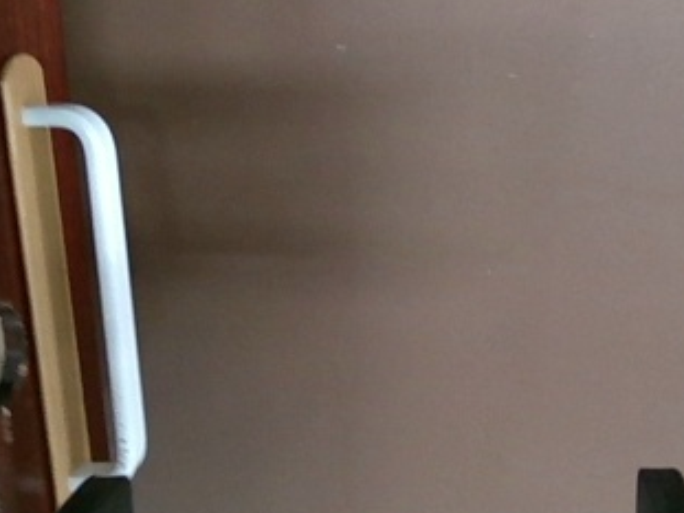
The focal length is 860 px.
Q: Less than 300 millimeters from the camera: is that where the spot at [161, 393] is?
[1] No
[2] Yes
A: [1]
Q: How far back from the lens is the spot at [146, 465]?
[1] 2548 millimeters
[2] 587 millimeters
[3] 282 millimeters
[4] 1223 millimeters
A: [2]
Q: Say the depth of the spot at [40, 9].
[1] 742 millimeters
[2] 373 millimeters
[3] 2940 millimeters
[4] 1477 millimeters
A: [2]
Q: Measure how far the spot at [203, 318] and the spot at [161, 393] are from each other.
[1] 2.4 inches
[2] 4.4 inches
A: [1]
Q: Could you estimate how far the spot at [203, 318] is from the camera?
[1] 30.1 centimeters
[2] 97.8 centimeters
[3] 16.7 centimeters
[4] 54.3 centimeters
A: [4]
